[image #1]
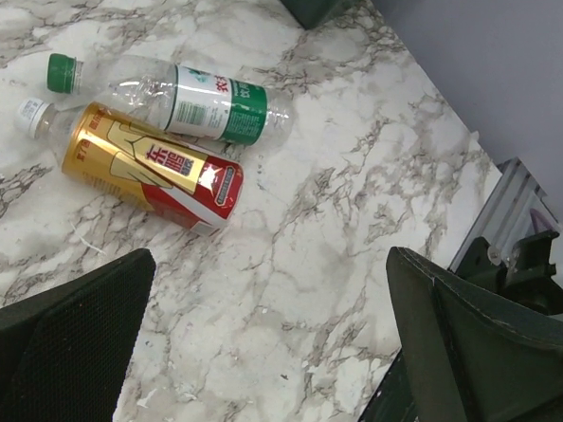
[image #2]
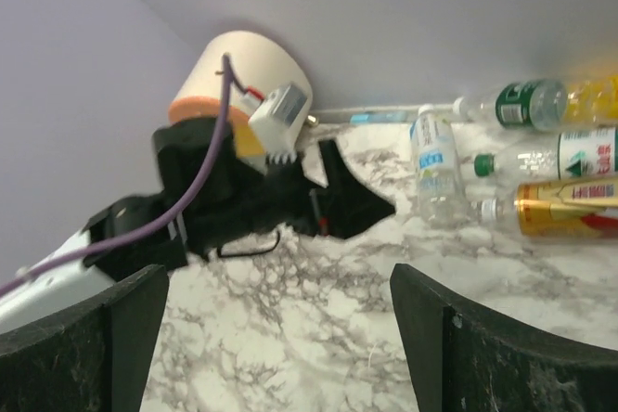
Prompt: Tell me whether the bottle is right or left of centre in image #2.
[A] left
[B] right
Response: B

